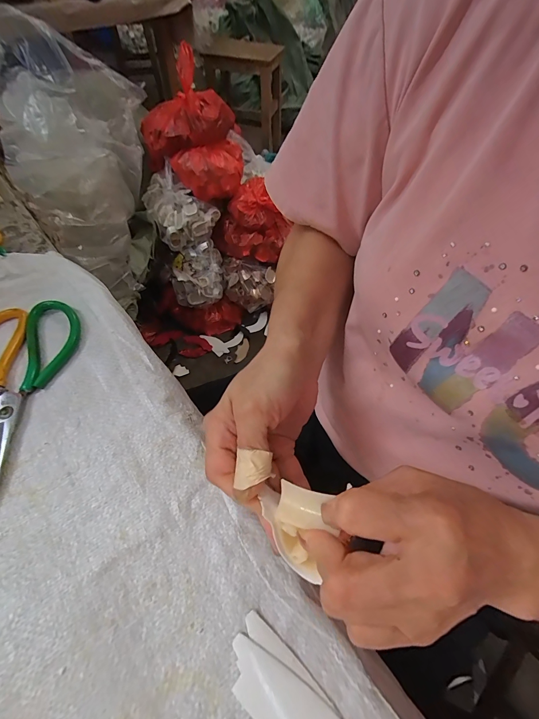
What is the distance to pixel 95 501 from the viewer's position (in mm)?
253

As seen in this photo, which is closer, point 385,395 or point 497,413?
point 497,413

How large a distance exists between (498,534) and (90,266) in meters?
0.95

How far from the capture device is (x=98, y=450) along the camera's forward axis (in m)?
0.27

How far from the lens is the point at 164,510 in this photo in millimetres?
251

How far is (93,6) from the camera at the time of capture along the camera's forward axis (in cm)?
92.4

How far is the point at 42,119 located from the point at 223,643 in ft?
3.34

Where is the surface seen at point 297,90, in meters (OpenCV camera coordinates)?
(0.197, -1.867, 2.220)

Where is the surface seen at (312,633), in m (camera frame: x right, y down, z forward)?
(0.029, 0.185, 0.216)

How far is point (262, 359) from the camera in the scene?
0.22m

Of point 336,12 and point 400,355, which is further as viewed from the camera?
point 336,12

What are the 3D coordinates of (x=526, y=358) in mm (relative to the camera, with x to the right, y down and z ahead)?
(140, -1, 175)

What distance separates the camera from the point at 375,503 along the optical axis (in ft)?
0.47

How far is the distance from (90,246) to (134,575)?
83.3 cm

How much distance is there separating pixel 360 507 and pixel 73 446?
0.812ft

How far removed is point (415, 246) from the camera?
0.639 ft

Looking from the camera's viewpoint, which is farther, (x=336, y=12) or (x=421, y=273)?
(x=336, y=12)

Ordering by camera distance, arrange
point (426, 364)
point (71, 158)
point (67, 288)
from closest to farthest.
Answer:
1. point (426, 364)
2. point (67, 288)
3. point (71, 158)

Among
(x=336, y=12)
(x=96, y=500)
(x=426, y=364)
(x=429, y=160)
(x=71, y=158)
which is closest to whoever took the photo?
(x=429, y=160)

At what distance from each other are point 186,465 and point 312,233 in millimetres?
237

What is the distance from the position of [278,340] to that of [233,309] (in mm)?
978

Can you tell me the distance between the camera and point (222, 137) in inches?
38.66

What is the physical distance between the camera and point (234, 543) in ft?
0.79
